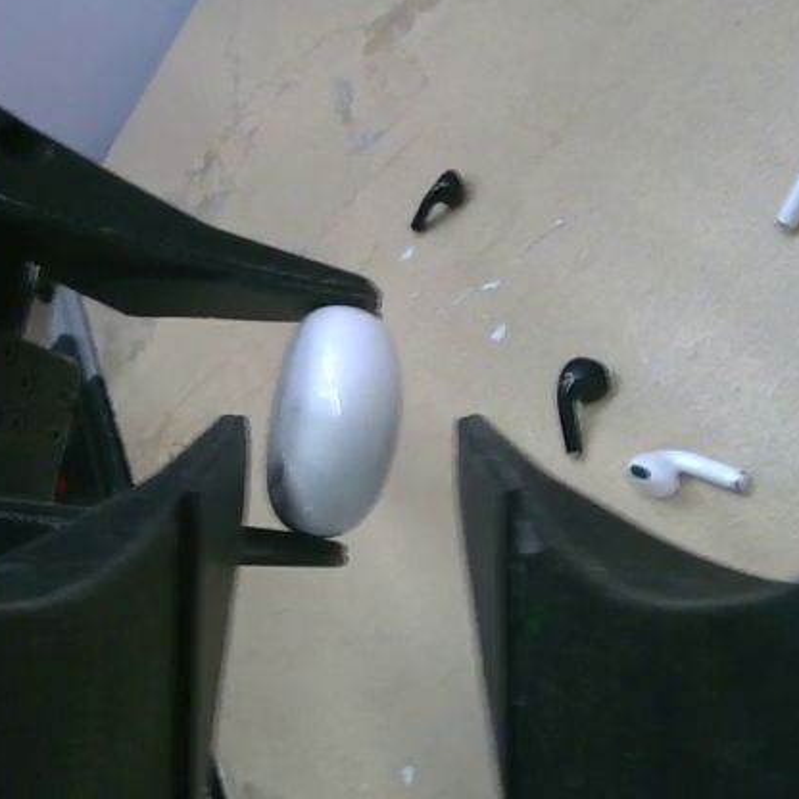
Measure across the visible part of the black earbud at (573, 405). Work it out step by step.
Real size ≈ 2.6 cm
Edges: (562, 432), (594, 360)
Apparent size = √((594 - 562)² + (432 - 360)²) = 79 px
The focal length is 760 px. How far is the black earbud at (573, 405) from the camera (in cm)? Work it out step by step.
Depth = focal length × real size / apparent size = 760 × 2.6 / 79 = 25.0 cm
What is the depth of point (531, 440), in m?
0.272
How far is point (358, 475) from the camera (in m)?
0.143
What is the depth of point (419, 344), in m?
0.326
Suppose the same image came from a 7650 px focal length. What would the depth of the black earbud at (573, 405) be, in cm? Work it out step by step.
Depth = focal length × real size / apparent size = 7650 × 2.6 / 79 = 251.8 cm
